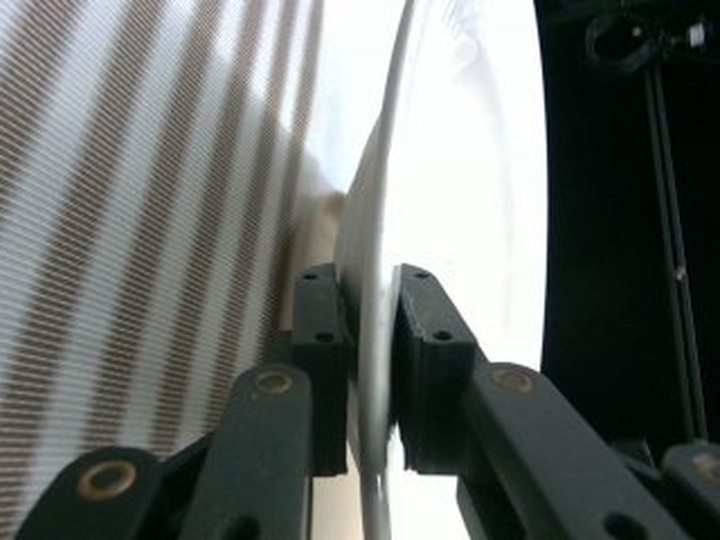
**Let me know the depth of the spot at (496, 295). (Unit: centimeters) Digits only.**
22.7

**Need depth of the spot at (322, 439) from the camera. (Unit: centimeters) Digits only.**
8.2

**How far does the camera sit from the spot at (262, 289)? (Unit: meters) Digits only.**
0.189

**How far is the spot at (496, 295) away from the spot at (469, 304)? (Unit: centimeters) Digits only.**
2.0

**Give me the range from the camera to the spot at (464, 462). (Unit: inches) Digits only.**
3.0

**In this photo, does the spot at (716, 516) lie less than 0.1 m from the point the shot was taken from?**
Yes

